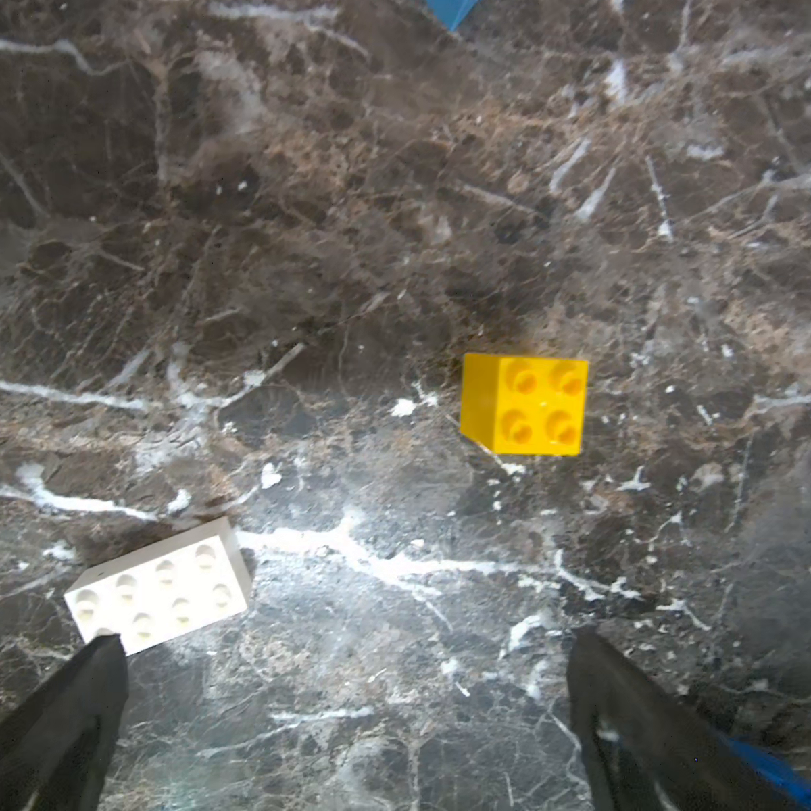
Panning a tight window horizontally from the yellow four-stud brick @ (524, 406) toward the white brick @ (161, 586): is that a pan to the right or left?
left
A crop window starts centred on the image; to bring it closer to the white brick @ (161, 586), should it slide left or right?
left
